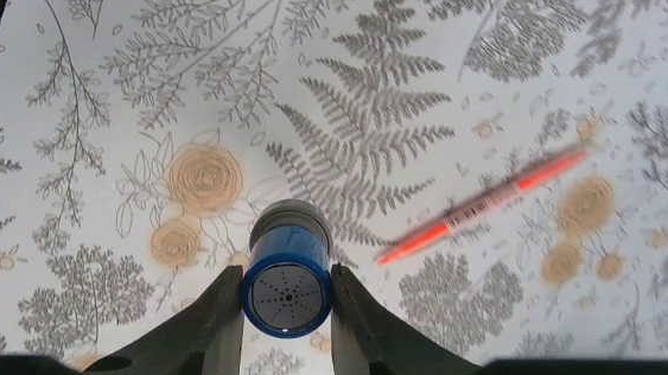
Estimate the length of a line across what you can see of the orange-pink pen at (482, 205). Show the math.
Physical size ≈ 14.3 cm
Edges: (378, 260), (587, 151)
Size in pixels = sqrt((587 - 378)^2 + (260 - 151)^2) = 236 px
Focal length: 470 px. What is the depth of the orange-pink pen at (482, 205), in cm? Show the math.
Depth = focal length * physical size / size in pixels = 470 * 14.3 / 236 = 28.5 cm
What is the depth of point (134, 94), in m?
0.228
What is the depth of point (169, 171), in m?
0.245
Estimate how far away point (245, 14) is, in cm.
22.3
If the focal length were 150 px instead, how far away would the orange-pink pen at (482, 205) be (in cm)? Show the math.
Depth = focal length * physical size / size in pixels = 150 * 14.3 / 236 = 9.1 cm
